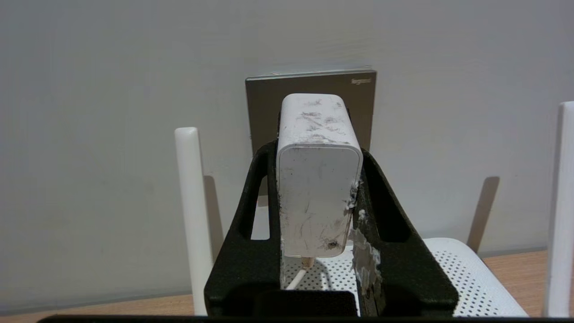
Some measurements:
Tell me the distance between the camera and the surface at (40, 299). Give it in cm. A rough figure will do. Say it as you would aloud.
Twenty-five centimetres
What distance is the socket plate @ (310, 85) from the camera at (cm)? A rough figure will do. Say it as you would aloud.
Eighteen centimetres
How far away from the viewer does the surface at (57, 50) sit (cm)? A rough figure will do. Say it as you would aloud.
Seventeen centimetres
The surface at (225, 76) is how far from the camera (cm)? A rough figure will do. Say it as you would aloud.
Nineteen centimetres
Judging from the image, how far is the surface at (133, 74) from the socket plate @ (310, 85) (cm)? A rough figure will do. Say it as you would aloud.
Eleven centimetres
